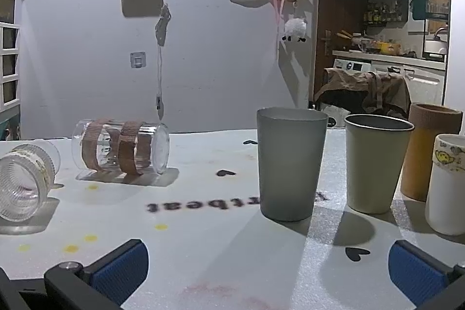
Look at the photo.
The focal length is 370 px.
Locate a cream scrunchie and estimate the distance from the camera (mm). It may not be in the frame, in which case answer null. null
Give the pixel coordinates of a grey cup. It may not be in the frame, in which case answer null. (290, 162)
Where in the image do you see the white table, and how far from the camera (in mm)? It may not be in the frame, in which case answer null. (220, 270), 293 mm
